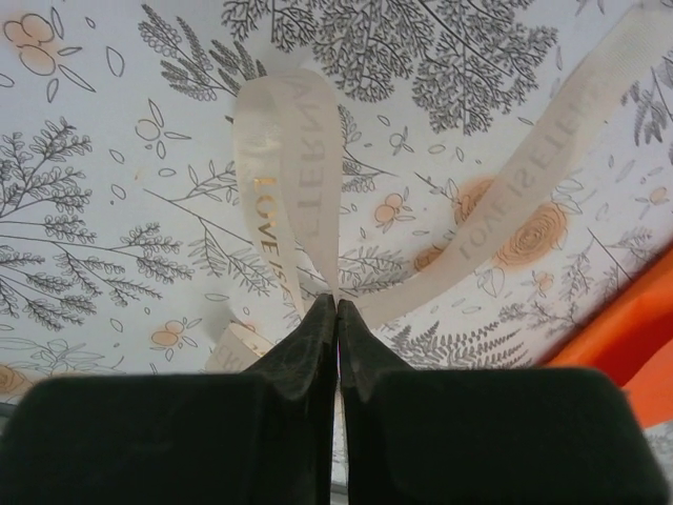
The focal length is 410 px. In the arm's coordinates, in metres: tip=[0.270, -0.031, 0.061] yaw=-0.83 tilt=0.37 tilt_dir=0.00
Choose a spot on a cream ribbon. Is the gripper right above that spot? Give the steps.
Cream ribbon: pixel (277, 115)
Going straight down, the gripper lands at: (307, 229)
Gap right in the image ~ -0.010 m
Gap up in the image ~ 0.055 m
Image right, in the arm's axes = (cos(yaw), sin(yaw)) = (cos(-0.83), sin(-0.83)) = (0.675, -0.738)
Image up, in the arm's axes = (-sin(yaw), cos(yaw)) = (0.738, 0.675)
Move = gap right * image right + gap up * image up = -0.010 * (0.675, -0.738) + 0.055 * (0.738, 0.675) = (0.034, 0.045) m
Target = tip + move = (0.270, -0.031) + (0.034, 0.045) = (0.304, 0.014) m
Length of the move = sqrt(0.034**2 + 0.045**2) = 0.056 m
Lined up (within 0.02 m)? 0.056 >= 0.02, so no
